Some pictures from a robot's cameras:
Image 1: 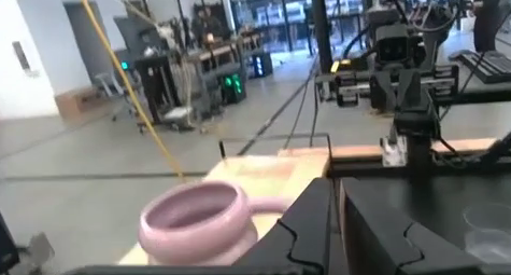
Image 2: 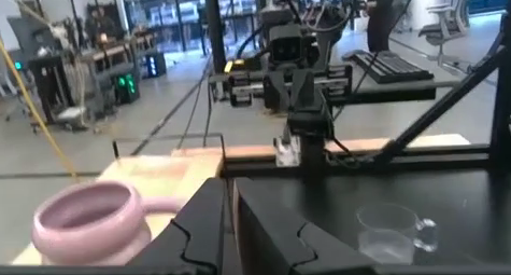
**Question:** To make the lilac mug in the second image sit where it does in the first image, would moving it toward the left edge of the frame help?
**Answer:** No.

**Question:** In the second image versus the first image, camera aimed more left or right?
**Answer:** Right.

